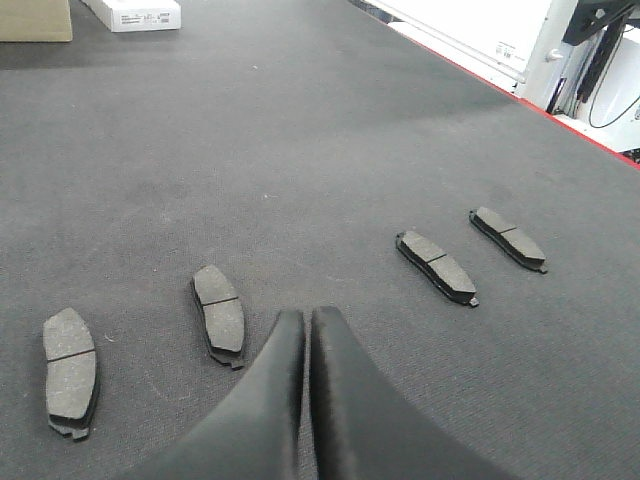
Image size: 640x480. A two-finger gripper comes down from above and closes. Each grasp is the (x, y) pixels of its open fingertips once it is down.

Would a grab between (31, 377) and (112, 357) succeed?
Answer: Yes

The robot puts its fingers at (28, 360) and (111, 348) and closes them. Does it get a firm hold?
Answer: Yes

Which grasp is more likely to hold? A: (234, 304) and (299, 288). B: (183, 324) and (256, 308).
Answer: B

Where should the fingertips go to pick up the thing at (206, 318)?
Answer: [[187, 318], [251, 307]]

